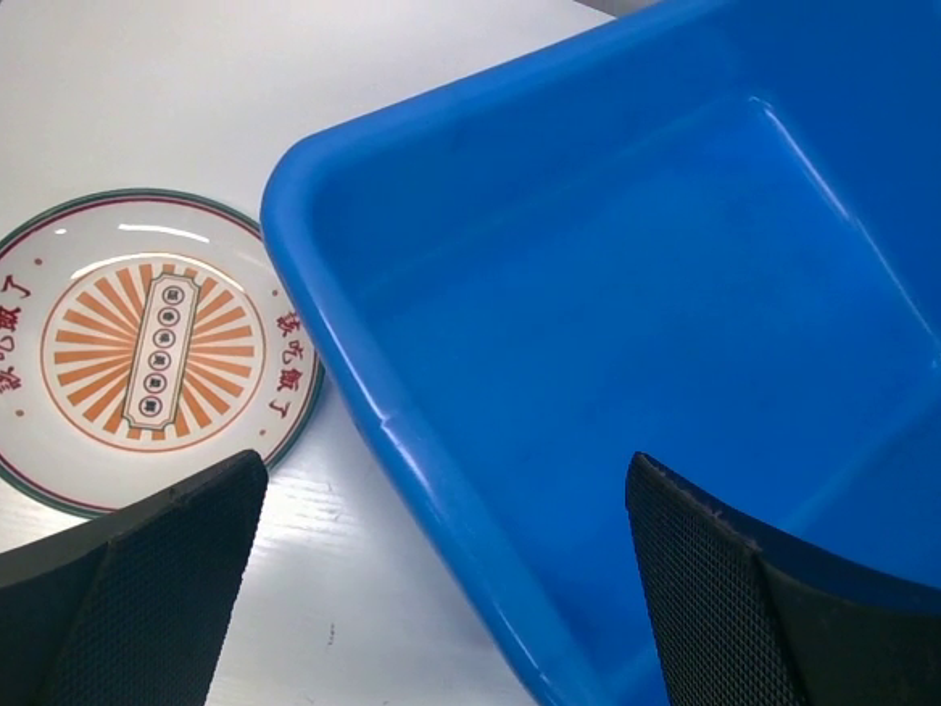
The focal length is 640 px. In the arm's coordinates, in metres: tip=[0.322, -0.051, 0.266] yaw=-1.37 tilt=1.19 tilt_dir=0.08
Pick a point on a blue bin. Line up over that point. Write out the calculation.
Blue bin: pixel (680, 234)
Going straight down, the gripper lands at: (342, 533)
Error right in the image: about 0.247 m
Error up in the image: about 0.236 m
Image right, in the arm's axes = (cos(yaw), sin(yaw)) = (cos(-1.37), sin(-1.37)) = (0.199, -0.980)
Image up, in the arm's axes = (-sin(yaw), cos(yaw)) = (0.980, 0.199)
Move = error right * image right + error up * image up = 0.247 * (0.199, -0.980) + 0.236 * (0.980, 0.199) = (0.280, -0.195) m
New position = tip + move = (0.322, -0.051) + (0.280, -0.195) = (0.602, -0.246) m
Length of the move = sqrt(0.280^2 + (-0.195)^2) = 0.341 m
Lined up to begin with (within 0.02 m)? 0.341 >= 0.02, so no
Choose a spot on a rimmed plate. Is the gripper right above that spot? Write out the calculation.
Rimmed plate: pixel (136, 347)
Going straight down, the gripper lands at: (342, 533)
Error right in the image: about -0.128 m
Error up in the image: about 0.104 m
Image right, in the arm's axes = (cos(yaw), sin(yaw)) = (cos(-1.37), sin(-1.37)) = (0.199, -0.980)
Image up, in the arm's axes = (-sin(yaw), cos(yaw)) = (0.980, 0.199)
Move = error right * image right + error up * image up = -0.128 * (0.199, -0.980) + 0.104 * (0.980, 0.199) = (0.076, 0.146) m
New position = tip + move = (0.322, -0.051) + (0.076, 0.146) = (0.398, 0.095) m
Length of the move = sqrt(0.076^2 + 0.146^2) = 0.165 m
Lined up (within 0.02 m)? 0.165 >= 0.02, so no
